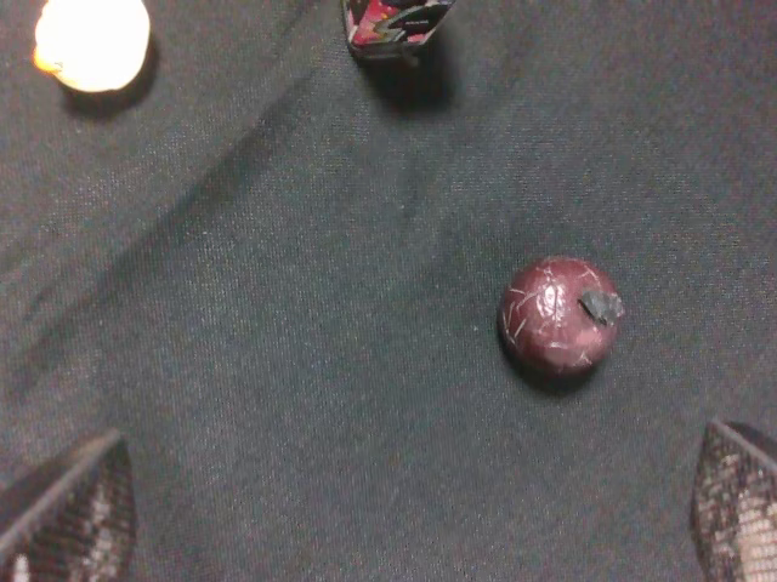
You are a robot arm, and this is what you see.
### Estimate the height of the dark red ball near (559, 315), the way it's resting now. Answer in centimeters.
I'd say 5.0 centimeters.

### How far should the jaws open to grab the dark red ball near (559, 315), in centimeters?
Approximately 5.7 centimeters.

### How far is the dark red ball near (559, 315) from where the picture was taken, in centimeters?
The depth is 35.3 centimeters.

